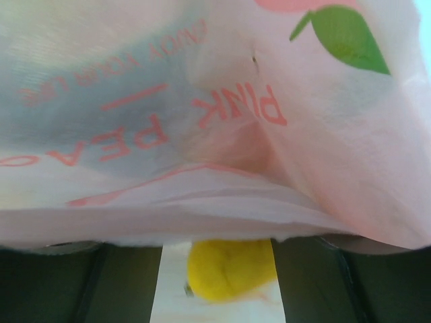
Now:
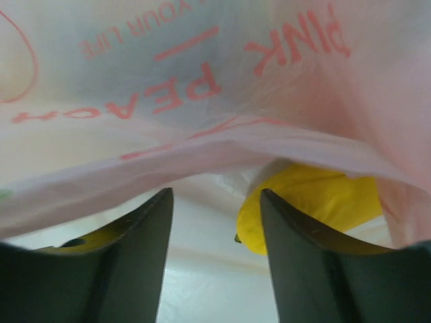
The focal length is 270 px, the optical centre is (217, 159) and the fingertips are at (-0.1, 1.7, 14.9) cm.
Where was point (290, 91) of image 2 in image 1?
[230, 139]
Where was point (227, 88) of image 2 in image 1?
[174, 138]
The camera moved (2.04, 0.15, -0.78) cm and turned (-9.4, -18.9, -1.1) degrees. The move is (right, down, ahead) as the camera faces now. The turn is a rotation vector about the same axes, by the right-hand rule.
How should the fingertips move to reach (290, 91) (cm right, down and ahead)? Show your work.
Same point in image 1: (230, 139)
Lens distortion: small
With the camera's turn undone = (230, 139) rotated by (9.4, 18.9, 1.1) degrees = (327, 91)
Parallax in x = 327 - 290 = 37 px
Pixels from centre = 327 - 217 = 110 px
Depth = (focal length * move right - pixels from centre * move ahead) / parallax = (270 * 2.04 - 110 * (-0.78)) / 37 = (550.8 - (-85.8)) / 37 = 636.6 / 37 = 17.2 cm
Right of the camera = (x - centre x) * depth / focal length = (290 - 217) * 17.2 / 270 = 4.7 cm
Down from the camera = (y - centre y) * depth / focal length = (91 - 159) * 17.2 / 270 = -4.3 cm
From the fingertips = (right, down, depth) - fingertips = (4.7, -4.3, 17.2) - (-0.1, 1.7, 14.9) = (4.8, -6.0, 2.3) cm
Would the fingertips close on that exact spot? no
